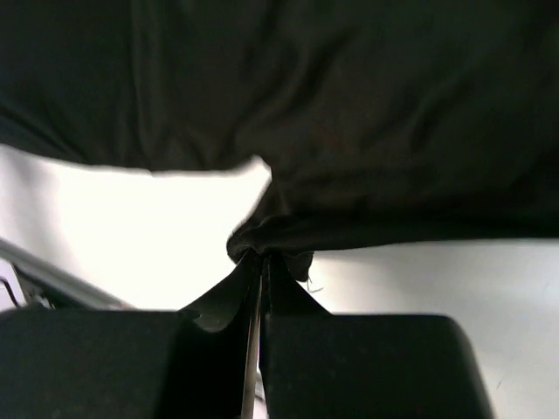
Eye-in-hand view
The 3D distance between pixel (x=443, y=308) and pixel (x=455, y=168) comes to 8cm.
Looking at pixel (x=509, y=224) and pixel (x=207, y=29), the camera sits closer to pixel (x=509, y=224).
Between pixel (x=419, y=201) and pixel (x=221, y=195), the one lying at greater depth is pixel (x=221, y=195).
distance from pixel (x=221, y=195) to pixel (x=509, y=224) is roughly 19cm
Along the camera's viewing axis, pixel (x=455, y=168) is 17cm out.
